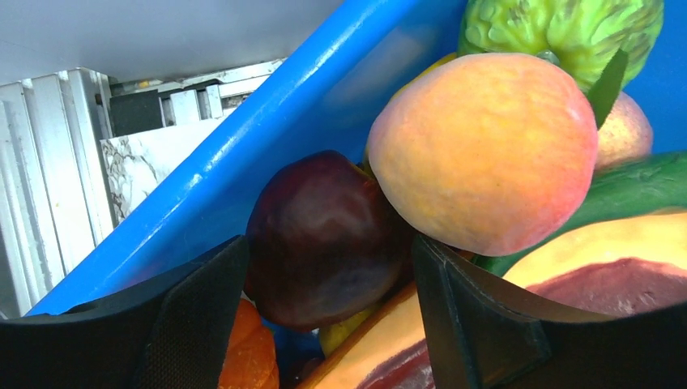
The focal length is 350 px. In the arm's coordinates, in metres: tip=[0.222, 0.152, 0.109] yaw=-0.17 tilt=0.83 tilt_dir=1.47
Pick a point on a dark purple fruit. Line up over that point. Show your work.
Dark purple fruit: at (330, 235)
Spot straight below the gripper: (329, 242)
Offset right in the picture ~ 0.002 m
Offset up in the picture ~ 0.006 m
Picture right, in the arm's axes = (cos(yaw), sin(yaw)) = (cos(-0.17), sin(-0.17)) = (0.986, -0.169)
Picture up, in the arm's axes = (-sin(yaw), cos(yaw)) = (0.169, 0.986)
Move = offset right * picture right + offset up * picture up = 0.002 * (0.986, -0.169) + 0.006 * (0.169, 0.986) = (0.003, 0.006) m
Target = tip + move = (0.222, 0.152) + (0.003, 0.006) = (0.225, 0.158) m
Length of the move = sqrt(0.003**2 + 0.006**2) = 0.007 m
Lined up to begin with (within 0.02 m)? 0.007 < 0.02, so yes
